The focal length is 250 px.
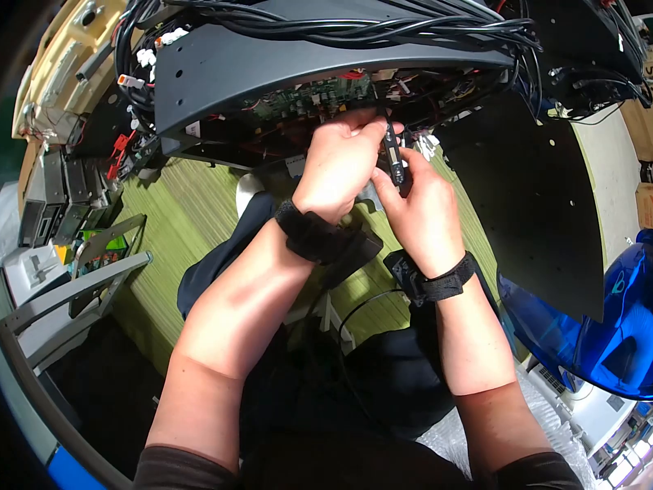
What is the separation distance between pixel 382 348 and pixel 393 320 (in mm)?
422

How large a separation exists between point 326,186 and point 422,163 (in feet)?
0.355

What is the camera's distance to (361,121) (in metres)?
0.236

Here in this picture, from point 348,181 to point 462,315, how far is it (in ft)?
0.560

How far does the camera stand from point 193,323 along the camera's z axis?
0.676ft

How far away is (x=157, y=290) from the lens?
832 mm

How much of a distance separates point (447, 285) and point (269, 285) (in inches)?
6.19

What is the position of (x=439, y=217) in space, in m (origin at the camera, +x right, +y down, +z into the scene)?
(0.103, -0.026, 0.212)

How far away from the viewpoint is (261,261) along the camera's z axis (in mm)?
199

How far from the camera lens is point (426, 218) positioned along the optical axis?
0.215 meters

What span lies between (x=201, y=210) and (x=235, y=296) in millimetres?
669

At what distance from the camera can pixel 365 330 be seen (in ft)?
2.719

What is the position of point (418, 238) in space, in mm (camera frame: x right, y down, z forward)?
(83, -6, 218)

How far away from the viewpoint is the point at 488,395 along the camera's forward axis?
0.216m

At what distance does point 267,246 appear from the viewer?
20.0 centimetres

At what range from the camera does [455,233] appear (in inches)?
8.61

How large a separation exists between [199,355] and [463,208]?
1.522ft

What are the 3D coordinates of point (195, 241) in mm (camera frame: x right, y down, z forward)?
(-450, -12, 780)
